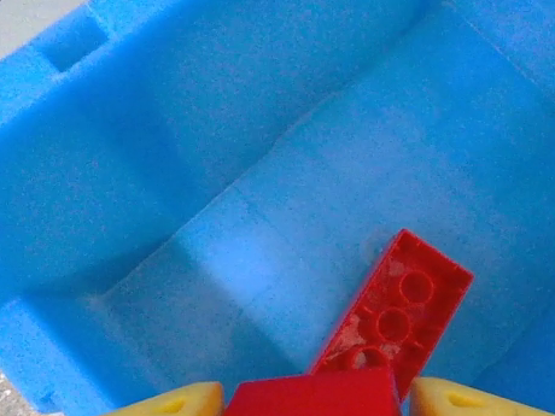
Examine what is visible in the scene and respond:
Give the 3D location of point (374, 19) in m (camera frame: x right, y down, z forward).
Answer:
(0.035, -0.068, 0.169)

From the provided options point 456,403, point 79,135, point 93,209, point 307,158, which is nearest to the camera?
point 456,403

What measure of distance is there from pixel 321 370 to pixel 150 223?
0.257 ft

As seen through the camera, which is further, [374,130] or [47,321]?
[374,130]

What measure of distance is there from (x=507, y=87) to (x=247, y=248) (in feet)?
0.457

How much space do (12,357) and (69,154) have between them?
0.205ft

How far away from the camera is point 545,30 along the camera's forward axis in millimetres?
187

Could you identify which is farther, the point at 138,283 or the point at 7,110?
the point at 138,283

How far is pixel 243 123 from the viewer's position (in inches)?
6.22

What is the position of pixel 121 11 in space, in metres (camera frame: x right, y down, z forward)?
(-0.029, -0.037, 0.092)

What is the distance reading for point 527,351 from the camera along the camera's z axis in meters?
0.171

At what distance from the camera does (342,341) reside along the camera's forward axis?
166mm

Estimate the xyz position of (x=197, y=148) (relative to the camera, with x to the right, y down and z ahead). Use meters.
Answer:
(-0.024, -0.018, 0.146)

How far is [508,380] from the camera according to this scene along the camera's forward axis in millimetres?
167

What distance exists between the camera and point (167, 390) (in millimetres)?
174

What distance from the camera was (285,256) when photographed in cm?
18.9

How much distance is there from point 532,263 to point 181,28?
0.552 ft

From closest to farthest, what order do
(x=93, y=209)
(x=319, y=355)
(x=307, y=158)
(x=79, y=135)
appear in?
1. (x=79, y=135)
2. (x=93, y=209)
3. (x=319, y=355)
4. (x=307, y=158)

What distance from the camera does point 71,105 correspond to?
9.4 centimetres

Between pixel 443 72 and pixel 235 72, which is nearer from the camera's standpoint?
pixel 235 72

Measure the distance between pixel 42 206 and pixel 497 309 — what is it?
167mm

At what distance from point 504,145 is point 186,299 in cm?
15.2

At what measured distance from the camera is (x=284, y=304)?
7.26 inches
